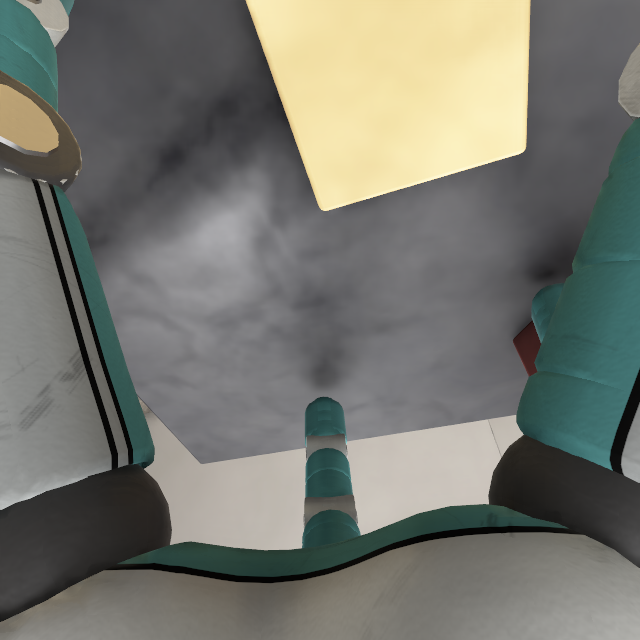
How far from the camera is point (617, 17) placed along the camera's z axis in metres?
0.110

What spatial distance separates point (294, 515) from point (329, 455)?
2.691 ft

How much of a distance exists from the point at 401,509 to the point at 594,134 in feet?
2.820

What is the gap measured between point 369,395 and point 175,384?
0.310 ft

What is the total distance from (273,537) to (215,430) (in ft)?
2.477

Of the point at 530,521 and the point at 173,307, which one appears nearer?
the point at 530,521

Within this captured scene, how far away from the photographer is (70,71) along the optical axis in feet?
0.371

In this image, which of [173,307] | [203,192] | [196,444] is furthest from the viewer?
[196,444]

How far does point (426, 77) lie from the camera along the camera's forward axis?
107mm

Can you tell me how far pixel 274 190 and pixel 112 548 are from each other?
0.383 ft

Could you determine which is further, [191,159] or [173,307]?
[173,307]

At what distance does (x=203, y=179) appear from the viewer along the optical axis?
0.136 metres

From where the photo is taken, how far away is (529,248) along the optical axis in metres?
0.161

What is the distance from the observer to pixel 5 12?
0.210ft

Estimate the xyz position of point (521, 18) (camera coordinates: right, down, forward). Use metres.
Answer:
(0.045, -0.068, 0.099)

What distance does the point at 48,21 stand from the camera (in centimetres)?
7.2

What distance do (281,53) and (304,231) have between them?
58 millimetres

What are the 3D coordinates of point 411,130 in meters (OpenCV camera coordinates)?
(0.024, -0.050, 0.116)

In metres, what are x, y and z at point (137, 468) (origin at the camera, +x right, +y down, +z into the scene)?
(-0.020, 0.016, 0.048)

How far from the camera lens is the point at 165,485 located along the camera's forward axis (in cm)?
102.9

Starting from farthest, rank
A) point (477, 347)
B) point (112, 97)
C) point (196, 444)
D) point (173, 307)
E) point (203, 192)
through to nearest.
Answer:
point (196, 444)
point (477, 347)
point (173, 307)
point (203, 192)
point (112, 97)

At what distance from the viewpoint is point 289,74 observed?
0.345ft

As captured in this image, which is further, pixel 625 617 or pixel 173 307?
pixel 173 307
